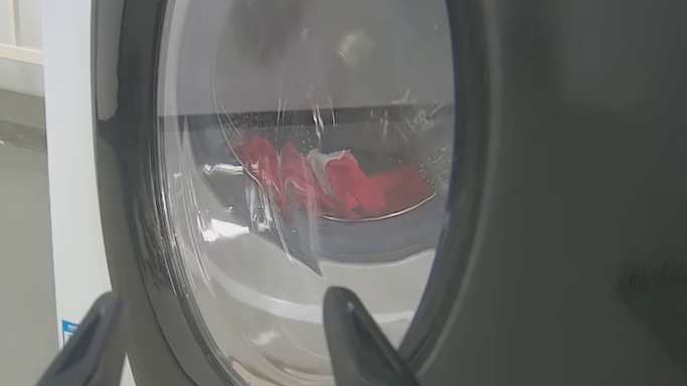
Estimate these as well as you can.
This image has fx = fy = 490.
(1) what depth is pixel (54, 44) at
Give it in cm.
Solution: The camera is 40.4 cm from pixel (54, 44).
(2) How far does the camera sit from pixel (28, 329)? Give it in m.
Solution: About 0.689 m.
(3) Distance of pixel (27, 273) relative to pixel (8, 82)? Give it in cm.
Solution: Roughly 67.1 cm in a straight line.
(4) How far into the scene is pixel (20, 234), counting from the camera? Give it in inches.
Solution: Roughly 34.9 in from the viewpoint.
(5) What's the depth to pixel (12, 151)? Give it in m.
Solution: Estimated at 1.128 m.
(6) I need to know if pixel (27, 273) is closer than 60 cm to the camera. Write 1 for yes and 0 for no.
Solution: 0
